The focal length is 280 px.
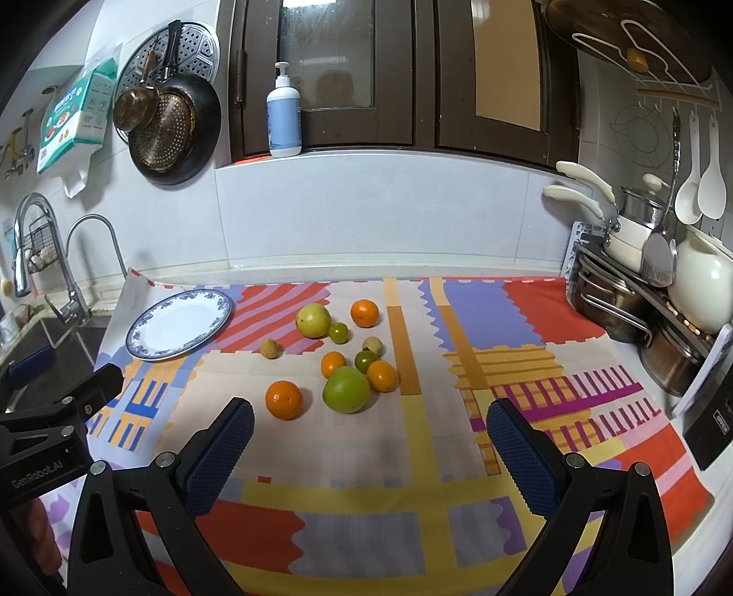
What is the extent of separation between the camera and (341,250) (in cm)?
51.5

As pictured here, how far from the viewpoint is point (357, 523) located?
7.43 inches

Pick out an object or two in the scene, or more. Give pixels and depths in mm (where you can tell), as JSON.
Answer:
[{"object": "soap bottle", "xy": [284, 115], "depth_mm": 375}, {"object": "kettle", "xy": [704, 281]}, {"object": "yellow-green pear", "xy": [312, 321], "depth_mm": 380}, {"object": "green apple", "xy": [346, 389], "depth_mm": 272}]

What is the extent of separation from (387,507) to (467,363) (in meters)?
0.22

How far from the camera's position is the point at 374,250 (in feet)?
1.69

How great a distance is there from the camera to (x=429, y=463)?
0.24 meters

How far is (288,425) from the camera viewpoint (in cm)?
27.6

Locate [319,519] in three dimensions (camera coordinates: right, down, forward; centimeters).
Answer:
(-4.4, 17.2, 19.1)

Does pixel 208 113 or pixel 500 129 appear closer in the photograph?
pixel 208 113

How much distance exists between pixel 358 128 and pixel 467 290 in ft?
1.22

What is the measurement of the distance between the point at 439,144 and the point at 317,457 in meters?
0.55

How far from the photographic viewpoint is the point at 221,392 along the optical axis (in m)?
0.31

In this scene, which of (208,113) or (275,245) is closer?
(208,113)

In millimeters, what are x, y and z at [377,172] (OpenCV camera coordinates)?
(11, -243, 436)

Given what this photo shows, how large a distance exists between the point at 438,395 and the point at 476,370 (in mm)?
71

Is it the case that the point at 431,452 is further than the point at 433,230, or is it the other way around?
the point at 433,230

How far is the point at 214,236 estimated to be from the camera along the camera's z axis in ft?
1.58

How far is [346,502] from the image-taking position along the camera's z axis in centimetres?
20.6
